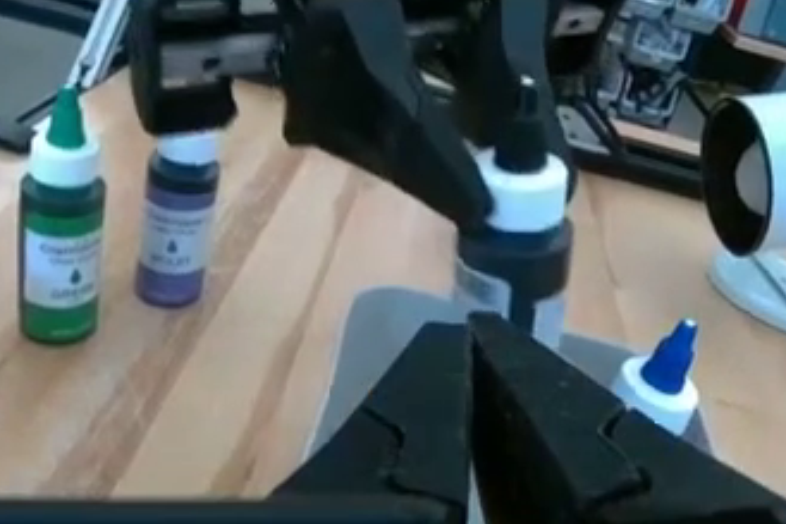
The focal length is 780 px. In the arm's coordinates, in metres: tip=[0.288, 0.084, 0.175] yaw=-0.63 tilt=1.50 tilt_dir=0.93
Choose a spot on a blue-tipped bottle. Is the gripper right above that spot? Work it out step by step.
Blue-tipped bottle: at (662, 379)
Spot straight below the gripper: below the picture
Offset right in the picture ≈ 0.098 m
Offset up in the picture ≈ 0.122 m
Picture right, in the arm's axes = (cos(yaw), sin(yaw)) = (cos(-0.63), sin(-0.63)) = (0.808, -0.589)
Picture up, in the arm's axes = (-sin(yaw), cos(yaw)) = (0.589, 0.808)
Move = offset right * picture right + offset up * picture up = 0.098 * (0.808, -0.589) + 0.122 * (0.589, 0.808) = (0.151, 0.041) m
New position = tip + move = (0.288, 0.084) + (0.151, 0.041) = (0.439, 0.125) m
Length of the move = sqrt(0.151^2 + 0.041^2) = 0.156 m
Lined up (within 0.02 m)? 0.156 >= 0.02, so no
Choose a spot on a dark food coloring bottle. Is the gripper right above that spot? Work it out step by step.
Dark food coloring bottle: at (519, 254)
Spot straight below the gripper: below the picture
Offset right in the picture ≈ 0.032 m
Offset up in the picture ≈ 0.107 m
Picture right, in the arm's axes = (cos(yaw), sin(yaw)) = (cos(-0.63), sin(-0.63)) = (0.808, -0.589)
Picture up, in the arm's axes = (-sin(yaw), cos(yaw)) = (0.589, 0.808)
Move = offset right * picture right + offset up * picture up = 0.032 * (0.808, -0.589) + 0.107 * (0.589, 0.808) = (0.089, 0.068) m
New position = tip + move = (0.288, 0.084) + (0.089, 0.068) = (0.377, 0.152) m
Length of the move = sqrt(0.089^2 + 0.068^2) = 0.112 m
Lined up (within 0.02 m)? 0.112 >= 0.02, so no
